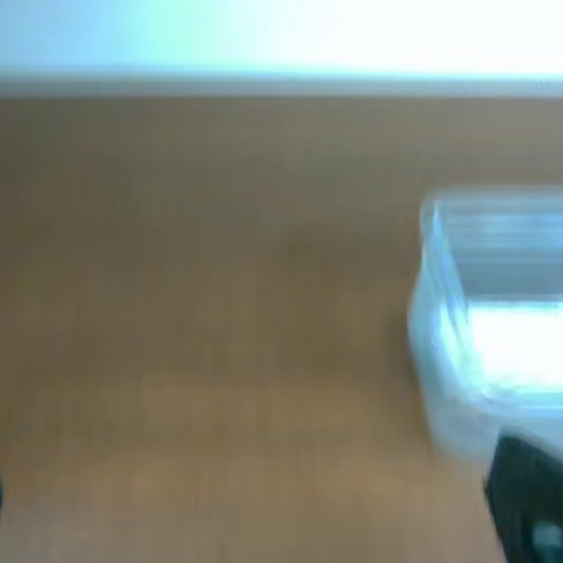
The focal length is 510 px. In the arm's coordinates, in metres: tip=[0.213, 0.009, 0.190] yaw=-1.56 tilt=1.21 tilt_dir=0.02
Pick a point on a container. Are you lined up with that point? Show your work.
Container: at (545, 257)
Where the gripper would land if lowered straight down: below the picture
Gap right in the picture ≈ 0.194 m
Gap up in the picture ≈ 0.200 m
Picture right, in the arm's axes = (cos(yaw), sin(yaw)) = (cos(-1.56), sin(-1.56)) = (0.011, -1.000)
Picture up, in the arm's axes = (-sin(yaw), cos(yaw)) = (1.000, 0.011)
Move = gap right × picture right + gap up × picture up = 0.194 × (0.011, -1.000) + 0.200 × (1.000, 0.011) = (0.202, -0.192) m
Target = tip + move = (0.213, 0.009) + (0.202, -0.192) = (0.415, -0.183) m
Distance to move = √(0.202² + (-0.192)²) = 0.279 m
Lined up (within 0.02 m)? 0.279 ≥ 0.02, so no
